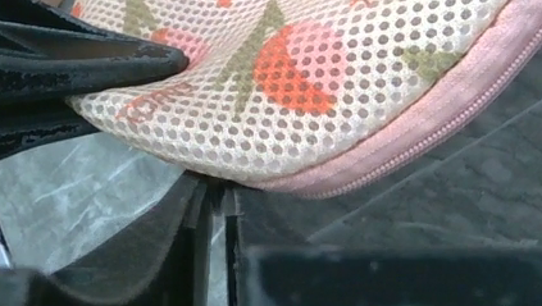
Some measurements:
Work out how far the point at (132, 260) is from the camera's viewpoint. Roughly is fine. Use a full sentence. -> Measured from the camera, the point at (132, 260) is 8 centimetres away.
Are the camera and the point at (74, 178) separated by more than 20 centimetres? (Y/N) -> Y.
What's the z-distance of the point at (22, 65) from the camera? Roughly is fine. Use a full sentence. -> From the viewpoint of this photo, the point at (22, 65) is 13 centimetres away.
From the viewpoint of this shot, is the point at (429, 273) under 1.9 centimetres away? (Y/N) -> N.
I want to know how far the point at (241, 13) is from the camera. Roughly is fine. Use a full sentence. -> The distance from the camera to the point at (241, 13) is 16 centimetres.
